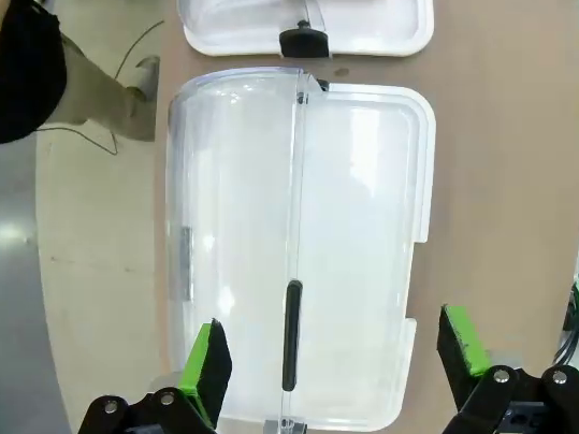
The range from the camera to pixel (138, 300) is 59 inches.
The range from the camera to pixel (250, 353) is 20 inches.
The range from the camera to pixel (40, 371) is 66 inches.
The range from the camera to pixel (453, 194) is 18 inches.
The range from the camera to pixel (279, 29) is 17 inches.
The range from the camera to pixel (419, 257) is 19 inches.
